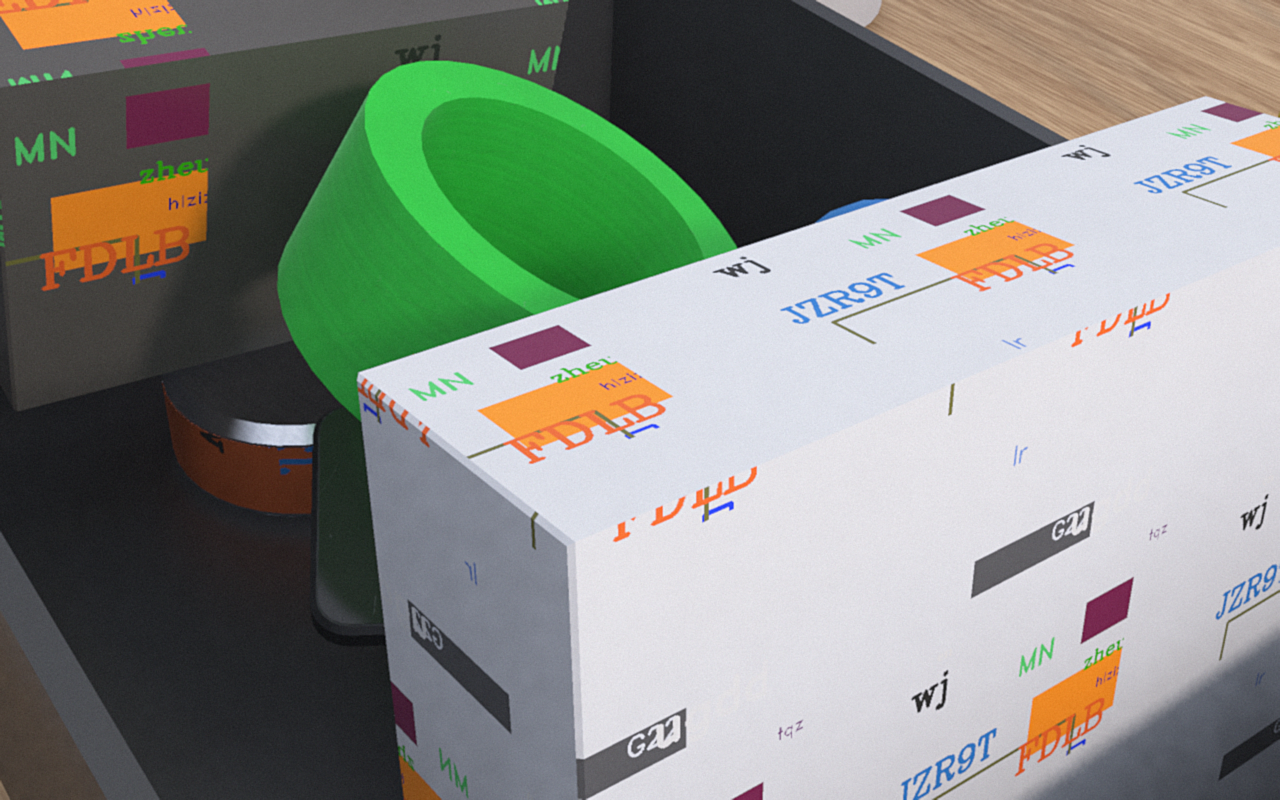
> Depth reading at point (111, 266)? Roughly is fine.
408 mm
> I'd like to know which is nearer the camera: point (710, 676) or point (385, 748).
point (710, 676)
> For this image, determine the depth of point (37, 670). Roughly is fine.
276 mm
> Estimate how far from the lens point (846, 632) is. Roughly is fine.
253 mm
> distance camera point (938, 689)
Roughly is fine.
276 mm
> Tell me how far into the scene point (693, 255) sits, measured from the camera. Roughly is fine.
397 mm
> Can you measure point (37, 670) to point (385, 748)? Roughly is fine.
150 mm
